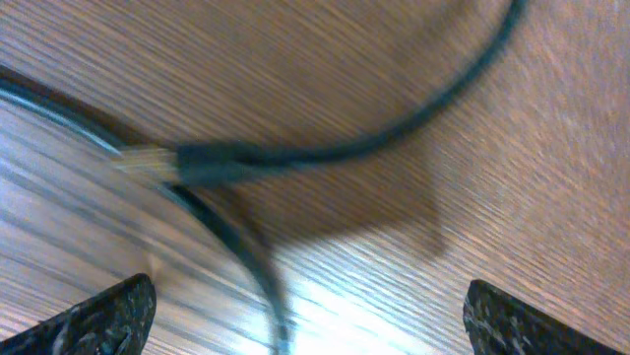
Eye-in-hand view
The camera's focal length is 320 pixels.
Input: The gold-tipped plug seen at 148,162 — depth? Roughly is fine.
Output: 9 centimeters
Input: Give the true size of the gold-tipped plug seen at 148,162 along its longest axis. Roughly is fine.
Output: 2 centimeters
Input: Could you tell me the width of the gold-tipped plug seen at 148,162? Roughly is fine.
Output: 1 centimeter
